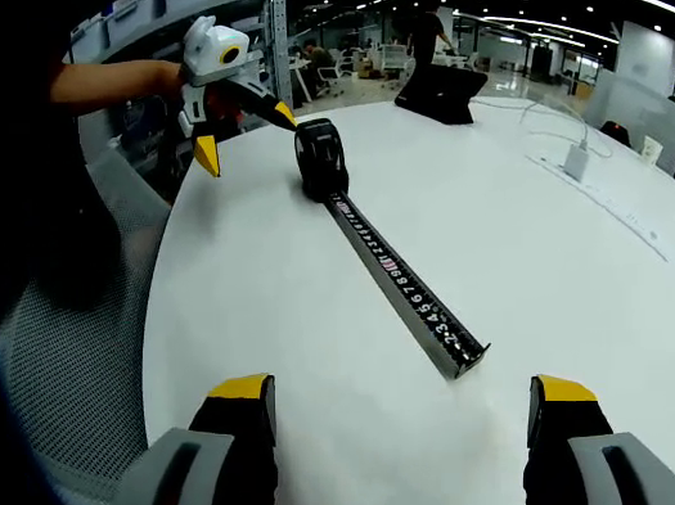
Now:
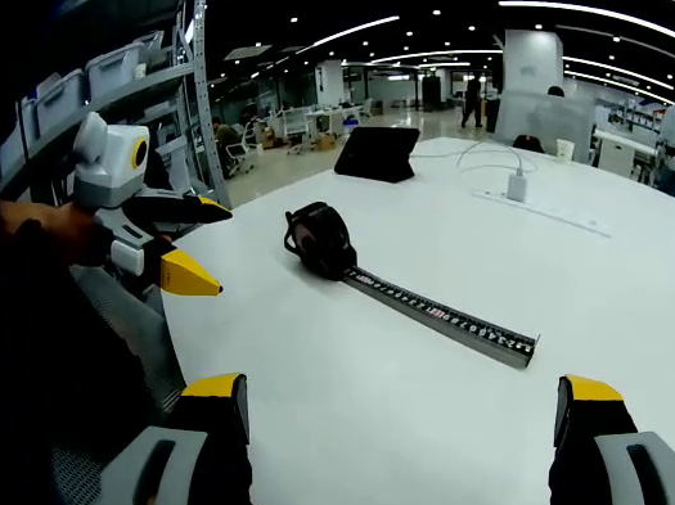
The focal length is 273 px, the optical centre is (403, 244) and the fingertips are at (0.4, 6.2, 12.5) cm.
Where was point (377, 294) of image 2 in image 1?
[345, 225]
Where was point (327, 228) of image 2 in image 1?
[318, 144]
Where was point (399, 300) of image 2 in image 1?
[362, 237]
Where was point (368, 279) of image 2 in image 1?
[346, 207]
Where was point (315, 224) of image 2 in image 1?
[307, 137]
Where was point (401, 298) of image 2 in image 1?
[364, 236]
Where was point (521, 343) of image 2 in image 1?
[463, 344]
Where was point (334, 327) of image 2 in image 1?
[295, 245]
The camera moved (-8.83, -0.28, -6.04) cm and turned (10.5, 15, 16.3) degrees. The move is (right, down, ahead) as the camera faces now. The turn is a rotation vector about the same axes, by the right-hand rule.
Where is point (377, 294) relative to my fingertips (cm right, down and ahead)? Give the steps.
Match in image 1: (345, 225)
Lens distortion: small
With the camera's turn undone = (345, 225) rotated by (-10.5, -15, -16.3) degrees = (268, 305)
Parallax in x = 268 - 377 = -109 px
Pixels from centre = 268 - 403 = -135 px
Depth = (focal length * move right - pixels from centre * move ahead) / parallax = (273 * (-8.83) - (-135) * (-6.04)) / (-109) = (-2410.59 - 815.4) / (-109) = -3225.99 / (-109) = 29.6 cm
Right of the camera = (x - centre x) * depth / focal length = (377 - 403) * 29.6 / 273 = -2.8 cm
Down from the camera = (y - centre y) * depth / focal length = (294 - 244) * 29.6 / 273 = 5.4 cm
From the fingertips = (right, down, depth) - fingertips = (-2.8, 5.4, 29.6) - (0.4, 6.2, 12.5) = (-3.2, -0.8, 17.1) cm
Would closing now pinch that exact spot? no
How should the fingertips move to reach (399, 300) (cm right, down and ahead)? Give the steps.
Match in image 1: (362, 237)
Lens distortion: small
With the camera's turn undone = (362, 237) rotated by (-10.5, -15, -16.3) degrees = (291, 312)
Parallax in x = 291 - 399 = -108 px
Pixels from centre = 291 - 403 = -112 px
Depth = (focal length * move right - pixels from centre * move ahead) / parallax = (273 * (-8.83) - (-112) * (-6.04)) / (-108) = (-2410.59 - 676.48) / (-108) = -3087.07 / (-108) = 28.6 cm
Right of the camera = (x - centre x) * depth / focal length = (399 - 403) * 28.6 / 273 = -0.4 cm
Down from the camera = (y - centre y) * depth / focal length = (300 - 244) * 28.6 / 273 = 5.9 cm
From the fingertips = (right, down, depth) - fingertips = (-0.4, 5.9, 28.6) - (0.4, 6.2, 12.5) = (-0.8, -0.3, 16.1) cm
Would closing now pinch that exact spot? no
